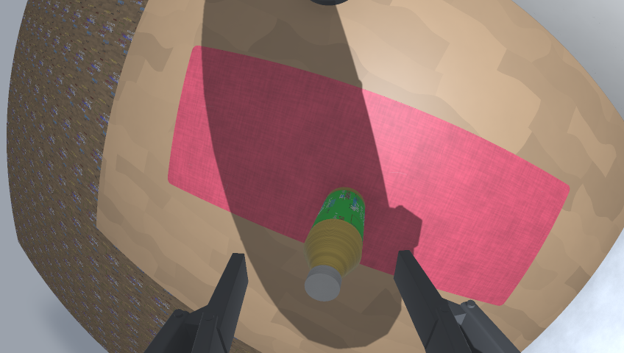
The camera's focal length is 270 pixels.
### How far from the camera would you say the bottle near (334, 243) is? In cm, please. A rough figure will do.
24

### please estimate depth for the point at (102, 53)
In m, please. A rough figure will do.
1.43

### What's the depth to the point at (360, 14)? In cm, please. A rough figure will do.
32

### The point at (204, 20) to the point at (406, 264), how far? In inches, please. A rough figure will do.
17

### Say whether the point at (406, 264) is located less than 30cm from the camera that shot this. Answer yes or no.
Yes

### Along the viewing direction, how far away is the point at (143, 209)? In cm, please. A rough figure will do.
49

